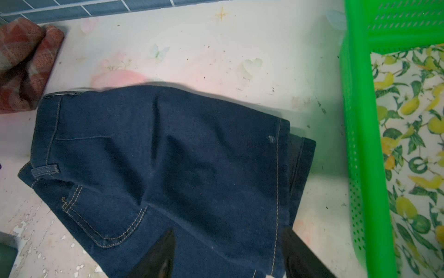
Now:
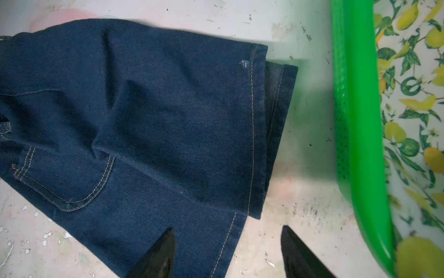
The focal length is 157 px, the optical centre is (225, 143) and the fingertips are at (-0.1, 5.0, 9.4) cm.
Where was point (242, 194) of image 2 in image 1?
[267, 256]
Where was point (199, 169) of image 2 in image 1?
[227, 225]
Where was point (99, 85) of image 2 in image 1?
[146, 140]
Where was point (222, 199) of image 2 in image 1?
[248, 257]
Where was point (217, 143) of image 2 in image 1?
[244, 201]
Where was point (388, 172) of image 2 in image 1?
[400, 254]
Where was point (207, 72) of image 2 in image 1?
[238, 138]
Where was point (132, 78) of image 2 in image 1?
[172, 134]
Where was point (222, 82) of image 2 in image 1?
[250, 148]
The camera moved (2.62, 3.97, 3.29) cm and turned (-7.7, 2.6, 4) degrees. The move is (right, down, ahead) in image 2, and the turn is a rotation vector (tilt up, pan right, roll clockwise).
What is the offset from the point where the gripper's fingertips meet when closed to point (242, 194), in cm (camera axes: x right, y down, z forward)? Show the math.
Same point in image 1: (267, 256)
Lens distortion: small, but non-square pixels can throw off triangulation
Depth ≈ 15.5 cm
Right of the camera ≈ 1.7 cm
Down from the camera ≈ 4.7 cm
From the fingertips = (right, down, depth) − fingertips = (1.7, 4.7, 15.5) − (-0.1, 5.0, 9.4) = (1.8, -0.3, 6.1) cm
Between the fingers? no
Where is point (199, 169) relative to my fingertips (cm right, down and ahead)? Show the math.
Same point in image 1: (227, 225)
Lens distortion: small, but non-square pixels can throw off triangulation
Depth ≈ 16.1 cm
Right of the camera ≈ -2.6 cm
Down from the camera ≈ 2.5 cm
From the fingertips = (right, down, depth) − fingertips = (-2.6, 2.5, 16.1) − (-0.1, 5.0, 9.4) = (-2.5, -2.5, 6.7) cm
Between the fingers? no
